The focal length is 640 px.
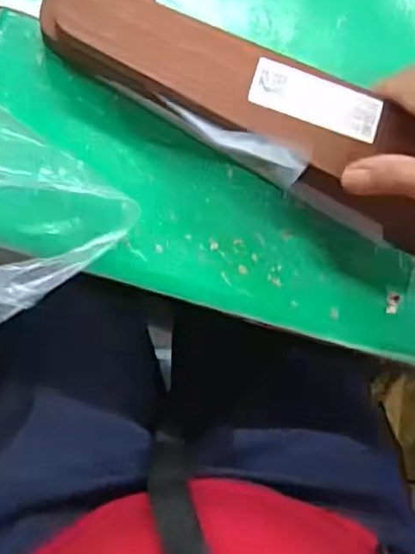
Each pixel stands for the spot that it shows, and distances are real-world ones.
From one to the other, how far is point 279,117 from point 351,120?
0.145 feet

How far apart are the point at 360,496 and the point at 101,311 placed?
25.5cm

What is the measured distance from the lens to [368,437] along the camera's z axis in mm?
516

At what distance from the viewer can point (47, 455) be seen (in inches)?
19.35

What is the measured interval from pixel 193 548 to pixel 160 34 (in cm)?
29.1

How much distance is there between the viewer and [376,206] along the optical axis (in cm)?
53.2

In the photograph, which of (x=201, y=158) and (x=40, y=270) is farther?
(x=201, y=158)

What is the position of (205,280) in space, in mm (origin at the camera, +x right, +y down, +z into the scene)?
(-1, 2, 409)

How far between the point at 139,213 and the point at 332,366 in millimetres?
217

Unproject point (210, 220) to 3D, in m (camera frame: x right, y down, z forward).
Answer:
(0.002, -0.036, 0.414)

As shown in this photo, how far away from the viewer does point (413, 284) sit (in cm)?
43.5

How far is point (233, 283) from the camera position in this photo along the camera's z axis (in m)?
0.410

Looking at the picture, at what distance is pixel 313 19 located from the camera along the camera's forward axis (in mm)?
437

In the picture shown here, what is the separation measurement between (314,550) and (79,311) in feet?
0.888

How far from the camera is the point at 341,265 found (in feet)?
1.389

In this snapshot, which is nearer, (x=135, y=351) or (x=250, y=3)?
(x=250, y=3)

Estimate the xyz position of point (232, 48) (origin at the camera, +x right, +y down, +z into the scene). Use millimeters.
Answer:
(15, -138, 384)

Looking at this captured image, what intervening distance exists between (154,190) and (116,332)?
18.8 cm

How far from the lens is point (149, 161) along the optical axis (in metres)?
0.415

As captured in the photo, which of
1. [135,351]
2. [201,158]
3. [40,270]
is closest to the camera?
[40,270]

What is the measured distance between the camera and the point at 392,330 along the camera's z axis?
429 mm

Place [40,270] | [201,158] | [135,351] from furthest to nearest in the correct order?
[135,351], [201,158], [40,270]
